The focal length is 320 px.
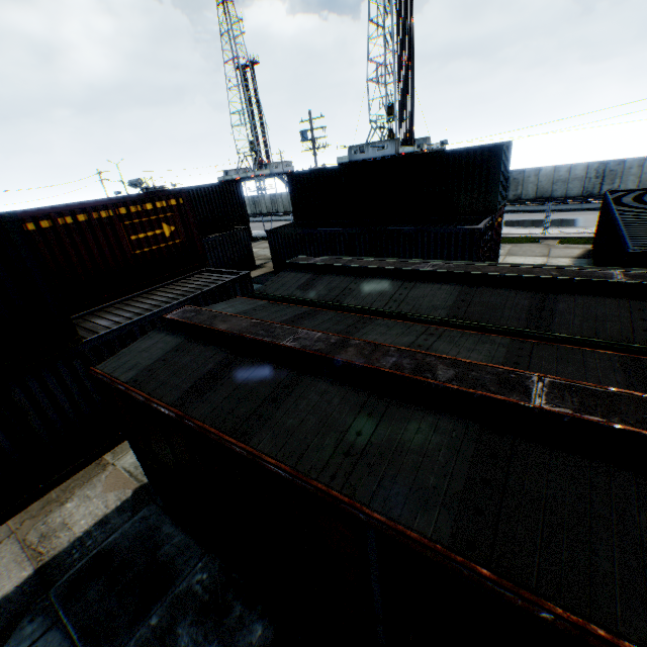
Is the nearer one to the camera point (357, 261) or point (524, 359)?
point (524, 359)

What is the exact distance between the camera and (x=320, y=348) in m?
4.24

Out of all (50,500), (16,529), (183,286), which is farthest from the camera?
(183,286)

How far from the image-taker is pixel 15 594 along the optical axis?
18.6ft

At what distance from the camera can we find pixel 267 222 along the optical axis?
4750cm

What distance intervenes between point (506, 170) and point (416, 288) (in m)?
13.4

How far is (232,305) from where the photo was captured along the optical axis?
687cm

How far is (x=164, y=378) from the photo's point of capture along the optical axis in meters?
4.65

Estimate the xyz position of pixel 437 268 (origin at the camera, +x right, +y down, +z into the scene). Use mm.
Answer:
(2295, -1112, 6527)

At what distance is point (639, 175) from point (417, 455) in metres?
38.1

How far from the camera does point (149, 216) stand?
10969 millimetres

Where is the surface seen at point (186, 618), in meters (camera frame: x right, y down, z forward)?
(-2.13, 4.59, 5.04)

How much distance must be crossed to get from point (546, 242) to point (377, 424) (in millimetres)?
23447

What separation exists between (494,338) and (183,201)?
11439 mm

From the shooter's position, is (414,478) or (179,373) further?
(179,373)

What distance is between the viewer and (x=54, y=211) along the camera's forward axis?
888cm

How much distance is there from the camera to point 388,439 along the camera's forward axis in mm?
3049

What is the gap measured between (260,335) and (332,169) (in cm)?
1660

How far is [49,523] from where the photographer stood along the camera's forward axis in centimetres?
686

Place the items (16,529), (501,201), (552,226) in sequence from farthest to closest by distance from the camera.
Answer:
(552,226) → (501,201) → (16,529)

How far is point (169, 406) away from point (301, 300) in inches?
140

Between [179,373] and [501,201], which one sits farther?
[501,201]

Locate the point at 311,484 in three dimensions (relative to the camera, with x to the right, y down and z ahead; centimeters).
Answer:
(-10, 143, 286)
